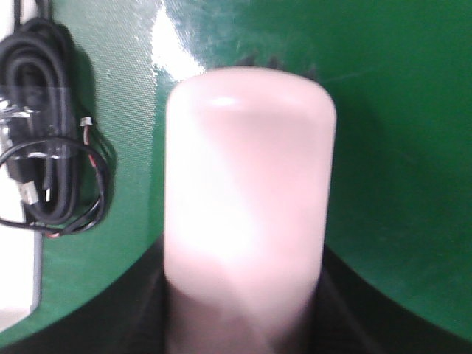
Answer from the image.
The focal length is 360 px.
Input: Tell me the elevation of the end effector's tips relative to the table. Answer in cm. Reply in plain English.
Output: I'd estimate 8.3 centimeters.
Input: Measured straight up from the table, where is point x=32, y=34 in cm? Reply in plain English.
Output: It's 1.7 centimeters up.
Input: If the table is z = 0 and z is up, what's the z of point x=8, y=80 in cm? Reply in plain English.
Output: Its height is 2.1 centimeters.
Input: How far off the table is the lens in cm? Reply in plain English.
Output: It's 18.9 centimeters up.
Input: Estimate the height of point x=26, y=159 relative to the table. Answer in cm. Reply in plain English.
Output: It's 2.6 centimeters up.
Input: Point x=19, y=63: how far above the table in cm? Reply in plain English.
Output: It's 2.1 centimeters up.
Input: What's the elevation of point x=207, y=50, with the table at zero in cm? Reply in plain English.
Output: It's 0.0 centimeters up.
